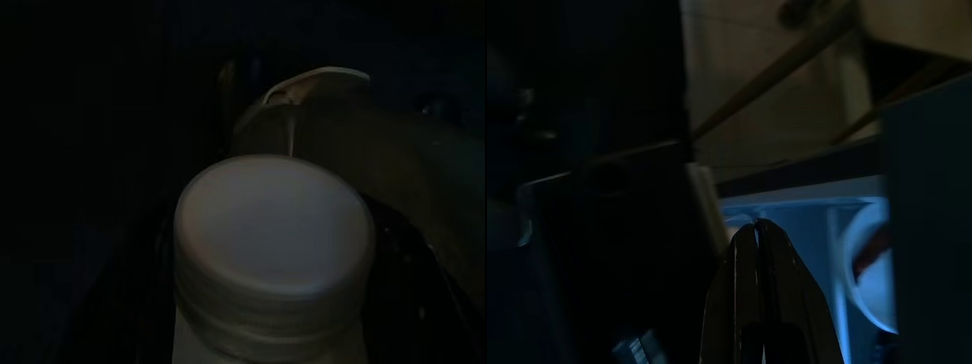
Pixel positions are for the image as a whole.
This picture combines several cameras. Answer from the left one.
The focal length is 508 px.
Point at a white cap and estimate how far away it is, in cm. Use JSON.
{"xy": [273, 241], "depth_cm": 8.4}
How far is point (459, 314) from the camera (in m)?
0.073
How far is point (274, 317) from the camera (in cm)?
8.1
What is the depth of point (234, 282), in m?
0.081
